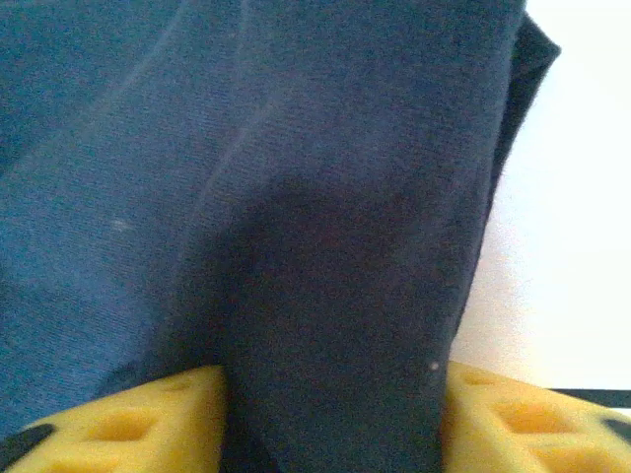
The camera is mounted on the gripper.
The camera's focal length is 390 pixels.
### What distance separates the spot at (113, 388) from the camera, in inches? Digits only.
3.8

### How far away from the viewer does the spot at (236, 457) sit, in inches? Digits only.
3.5

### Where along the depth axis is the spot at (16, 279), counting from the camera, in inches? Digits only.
4.0

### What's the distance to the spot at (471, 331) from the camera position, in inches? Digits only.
3.6

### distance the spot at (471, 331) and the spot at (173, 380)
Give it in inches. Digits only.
2.7

